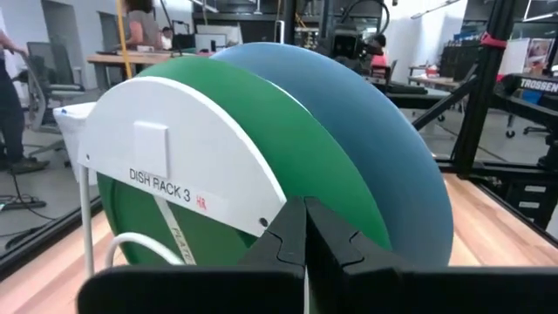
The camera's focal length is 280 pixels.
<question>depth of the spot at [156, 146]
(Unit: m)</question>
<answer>0.142 metres</answer>
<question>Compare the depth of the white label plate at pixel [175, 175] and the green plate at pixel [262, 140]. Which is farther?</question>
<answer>The white label plate</answer>
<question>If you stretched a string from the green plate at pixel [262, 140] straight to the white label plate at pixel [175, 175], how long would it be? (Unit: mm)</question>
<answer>54 millimetres</answer>
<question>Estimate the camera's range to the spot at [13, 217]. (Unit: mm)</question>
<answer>1986 millimetres</answer>
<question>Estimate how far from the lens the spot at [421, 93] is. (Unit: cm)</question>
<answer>122.2 centimetres</answer>
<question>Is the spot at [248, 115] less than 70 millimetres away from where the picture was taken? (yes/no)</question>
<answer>No</answer>
